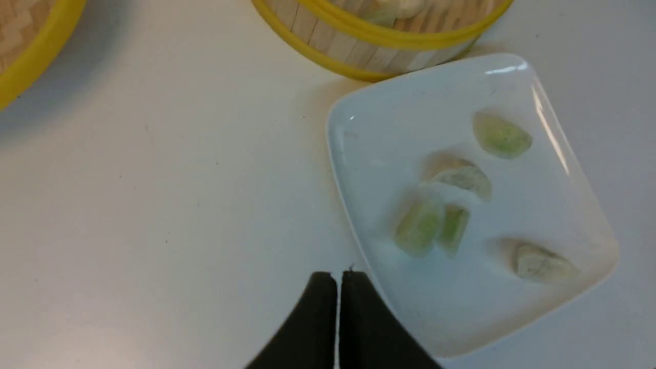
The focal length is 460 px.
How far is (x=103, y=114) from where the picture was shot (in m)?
0.354

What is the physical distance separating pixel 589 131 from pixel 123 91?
44.8 centimetres

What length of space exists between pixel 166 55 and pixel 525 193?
0.341m

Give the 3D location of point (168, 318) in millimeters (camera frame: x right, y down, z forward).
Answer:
(-115, 91, 330)

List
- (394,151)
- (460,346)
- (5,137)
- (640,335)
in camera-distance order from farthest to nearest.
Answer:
(640,335), (394,151), (460,346), (5,137)

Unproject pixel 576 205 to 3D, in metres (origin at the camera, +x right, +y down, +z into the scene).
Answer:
(0.237, 0.015, 0.448)

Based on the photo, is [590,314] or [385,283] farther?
[590,314]

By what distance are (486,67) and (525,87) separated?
4.5cm

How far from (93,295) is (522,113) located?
1.336ft

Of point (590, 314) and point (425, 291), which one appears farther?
point (590, 314)

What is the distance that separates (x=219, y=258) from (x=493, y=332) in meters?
0.233

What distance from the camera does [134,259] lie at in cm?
33.3

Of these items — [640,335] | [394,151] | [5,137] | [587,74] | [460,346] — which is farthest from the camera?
[587,74]

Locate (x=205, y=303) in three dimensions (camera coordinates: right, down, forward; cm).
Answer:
(-9.1, 8.2, 33.9)

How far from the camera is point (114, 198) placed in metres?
0.341

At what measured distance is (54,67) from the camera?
0.354 metres

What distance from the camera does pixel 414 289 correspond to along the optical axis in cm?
38.1

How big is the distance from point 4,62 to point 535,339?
0.451 metres

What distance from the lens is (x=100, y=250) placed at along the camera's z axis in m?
0.329

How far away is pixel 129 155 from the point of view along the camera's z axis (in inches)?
13.84

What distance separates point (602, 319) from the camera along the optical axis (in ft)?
1.409

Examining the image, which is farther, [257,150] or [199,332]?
[257,150]

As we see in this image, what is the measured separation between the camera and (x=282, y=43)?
1.352ft
